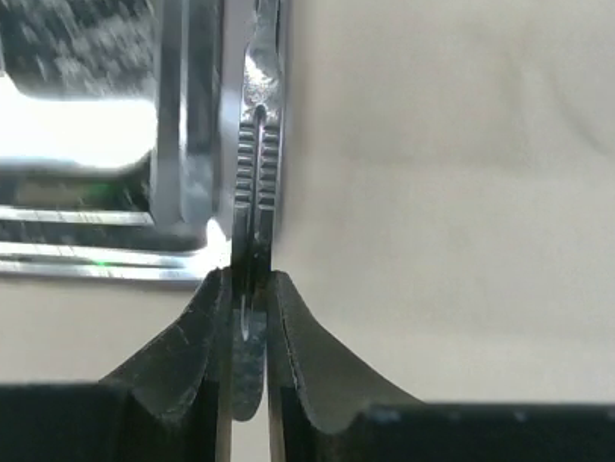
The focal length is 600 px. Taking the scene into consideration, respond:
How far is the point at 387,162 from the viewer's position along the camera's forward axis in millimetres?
191

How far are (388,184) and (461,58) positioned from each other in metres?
0.044

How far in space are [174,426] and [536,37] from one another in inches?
6.50

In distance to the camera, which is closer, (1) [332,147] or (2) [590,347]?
(1) [332,147]

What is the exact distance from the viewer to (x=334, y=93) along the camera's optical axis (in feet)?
0.590

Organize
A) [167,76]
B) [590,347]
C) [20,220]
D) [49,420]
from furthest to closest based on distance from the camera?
[590,347]
[20,220]
[167,76]
[49,420]

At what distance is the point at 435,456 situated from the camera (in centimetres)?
3.3

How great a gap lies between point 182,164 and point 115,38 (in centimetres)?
4.3

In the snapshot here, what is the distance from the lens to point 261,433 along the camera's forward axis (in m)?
0.242

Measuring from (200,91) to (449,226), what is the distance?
0.092 meters

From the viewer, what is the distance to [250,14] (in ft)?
0.544

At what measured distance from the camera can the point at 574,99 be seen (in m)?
0.181

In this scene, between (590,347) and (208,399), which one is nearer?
(208,399)

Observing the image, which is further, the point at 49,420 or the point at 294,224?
the point at 294,224

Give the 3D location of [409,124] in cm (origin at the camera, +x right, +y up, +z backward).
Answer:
(3.1, 3.3, -18.5)

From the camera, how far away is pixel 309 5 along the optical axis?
167 millimetres

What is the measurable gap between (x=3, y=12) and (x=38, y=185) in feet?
0.184

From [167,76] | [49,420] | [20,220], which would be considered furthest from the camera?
[20,220]

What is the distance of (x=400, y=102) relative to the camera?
18.1cm

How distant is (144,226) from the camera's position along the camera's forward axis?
20.0cm

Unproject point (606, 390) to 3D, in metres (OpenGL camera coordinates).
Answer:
(0.113, -0.060, -0.238)

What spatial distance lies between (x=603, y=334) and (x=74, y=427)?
0.746 feet

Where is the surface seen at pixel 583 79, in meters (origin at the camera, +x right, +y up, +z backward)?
(0.080, 0.044, -0.179)
